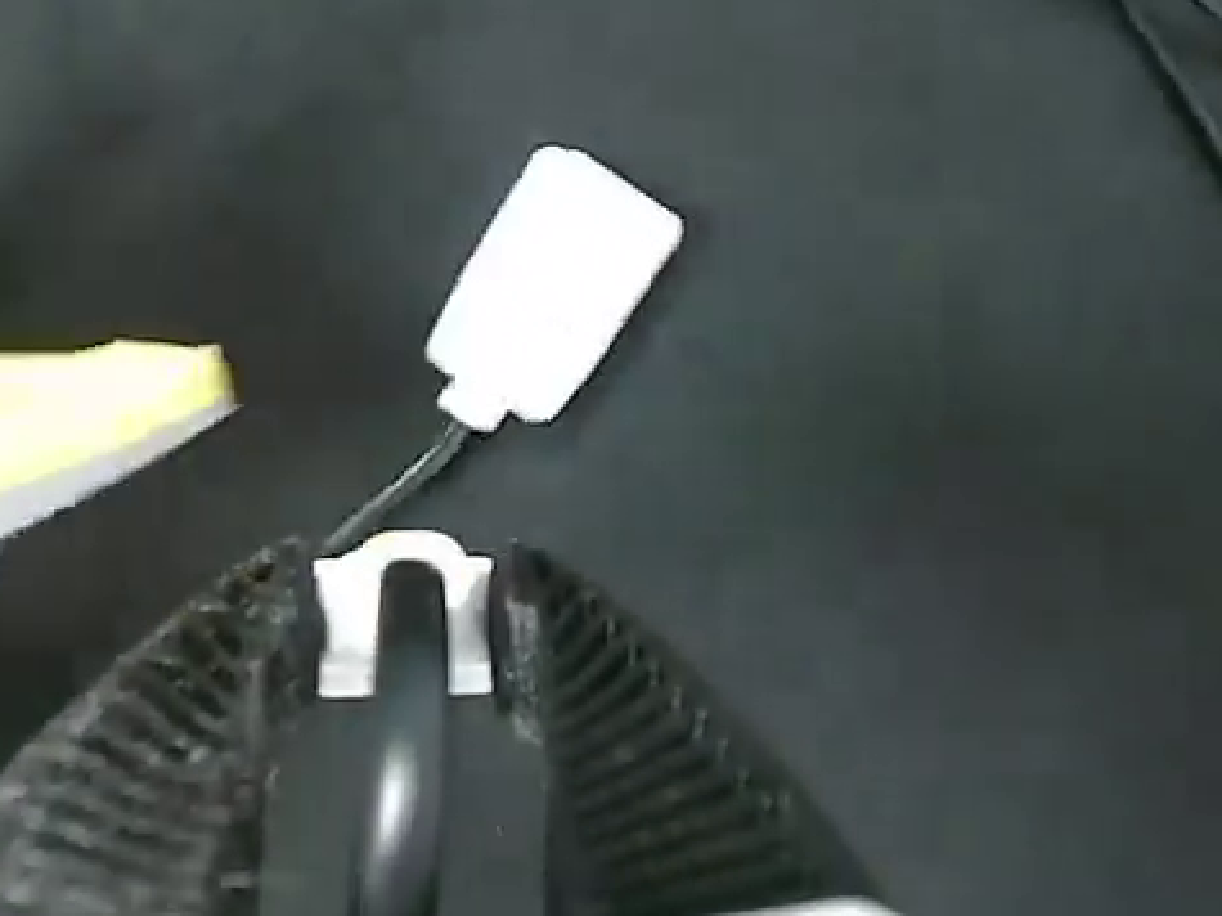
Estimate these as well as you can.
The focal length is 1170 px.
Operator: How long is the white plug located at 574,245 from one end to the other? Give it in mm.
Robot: Roughly 58 millimeters.
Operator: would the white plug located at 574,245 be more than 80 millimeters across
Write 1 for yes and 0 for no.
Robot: 0
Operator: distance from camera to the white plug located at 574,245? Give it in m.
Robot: Looks like 0.227 meters.
